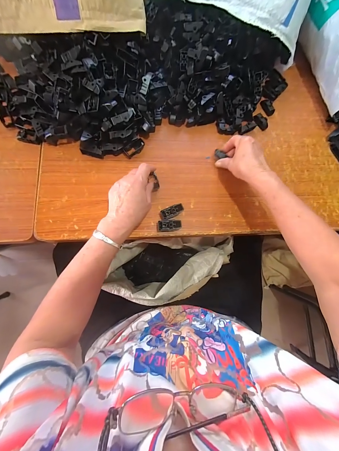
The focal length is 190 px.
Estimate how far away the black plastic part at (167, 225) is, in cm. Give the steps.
Edge pixels: (156, 226), (181, 225)
Actual span ≈ 5.4 cm
Span in the image = √((181 - 156)² + (226 - 225)²) = 25 px
Depth = focal length · actual span / span in the image = 190 · 5.4 / 25 = 41.0 cm
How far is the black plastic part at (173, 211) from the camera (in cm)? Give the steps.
Edge pixels: (160, 217), (183, 206)
Actual span ≈ 5.6 cm
Span in the image = √((183 - 160)² + (217 - 206)²) = 25 px
Depth = focal length · actual span / span in the image = 190 · 5.6 / 25 = 42.6 cm
